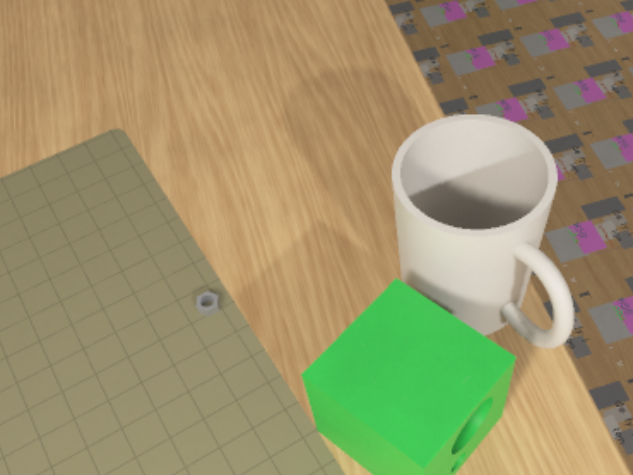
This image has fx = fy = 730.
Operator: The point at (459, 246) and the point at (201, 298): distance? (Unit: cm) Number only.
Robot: 17.6
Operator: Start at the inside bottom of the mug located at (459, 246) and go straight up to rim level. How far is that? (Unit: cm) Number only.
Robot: 9.8
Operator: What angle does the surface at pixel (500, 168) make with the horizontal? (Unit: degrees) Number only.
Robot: 88
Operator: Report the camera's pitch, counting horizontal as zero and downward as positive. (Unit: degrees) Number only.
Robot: 51
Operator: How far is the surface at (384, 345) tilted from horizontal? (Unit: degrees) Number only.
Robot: 0
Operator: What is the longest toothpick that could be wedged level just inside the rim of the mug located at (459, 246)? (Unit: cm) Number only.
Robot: 7.4
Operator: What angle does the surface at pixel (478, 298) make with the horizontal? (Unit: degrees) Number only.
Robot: 88
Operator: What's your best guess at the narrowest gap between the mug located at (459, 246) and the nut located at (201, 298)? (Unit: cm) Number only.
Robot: 11.2
